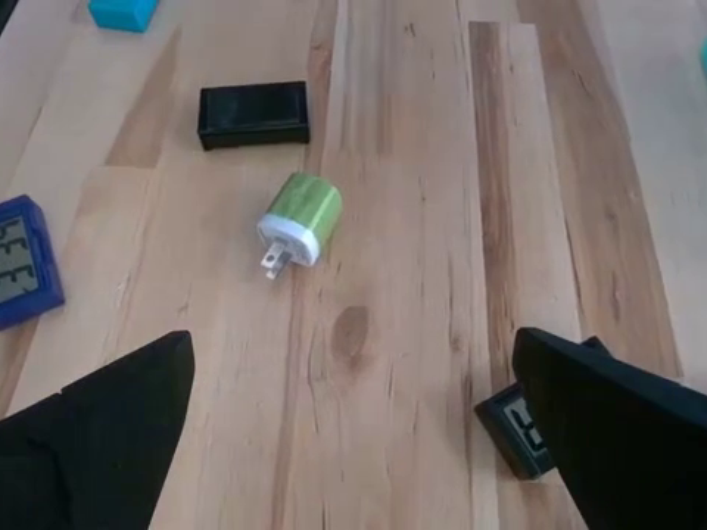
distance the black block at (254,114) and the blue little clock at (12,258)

14.6 cm

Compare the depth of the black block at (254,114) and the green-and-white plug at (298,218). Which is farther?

the black block

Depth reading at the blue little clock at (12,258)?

22.6 cm

